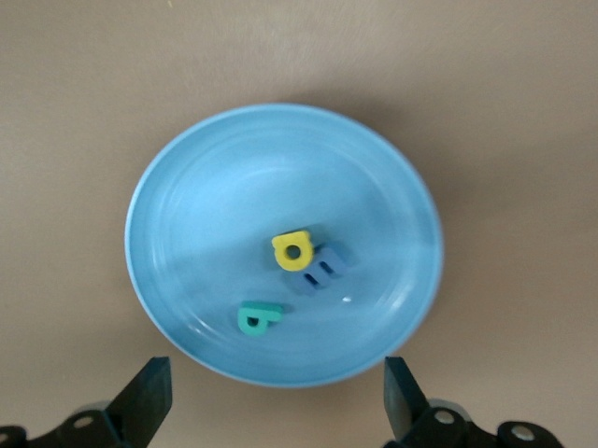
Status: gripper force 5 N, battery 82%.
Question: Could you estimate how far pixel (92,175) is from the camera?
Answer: About 23.2 cm from the camera.

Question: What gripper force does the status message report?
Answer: 5 N

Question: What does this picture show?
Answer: A round plate holding three small colourful letter-shaped pieces, seen from above with two dark gripper fingers at the bottom of the view.

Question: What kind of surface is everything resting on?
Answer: It is a plain, smooth beige or tan surface.

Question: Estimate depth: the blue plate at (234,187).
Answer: The camera is 22.8 cm from the blue plate at (234,187).

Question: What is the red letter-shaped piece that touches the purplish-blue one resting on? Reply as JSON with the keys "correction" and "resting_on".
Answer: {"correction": "The piece touching the purplish-blue one is yellow, not red.", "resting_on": "a blue plate"}

